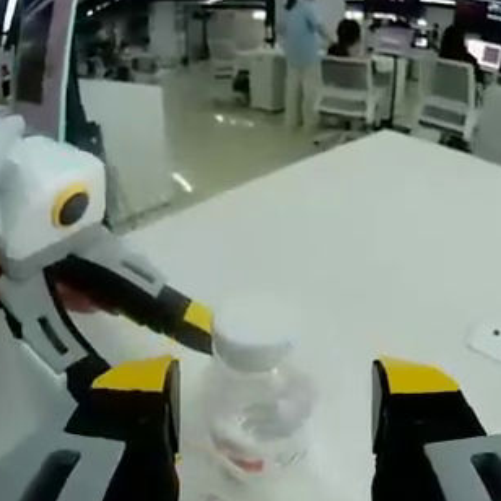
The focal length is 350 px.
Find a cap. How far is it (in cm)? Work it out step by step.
Location: (254, 324)
Opposite edges: (213, 333), (296, 333)
Size in the image = 296 - 213 = 83 px
Physical size ≈ 3.0 cm
Distance = focal length × physical size / size in the image = 350 × 3.0 / 83 = 12.7 cm
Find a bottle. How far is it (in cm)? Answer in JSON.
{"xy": [261, 397], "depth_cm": 12.6}
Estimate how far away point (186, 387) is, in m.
0.27
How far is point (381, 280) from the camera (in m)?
0.39
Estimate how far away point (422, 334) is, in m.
0.32
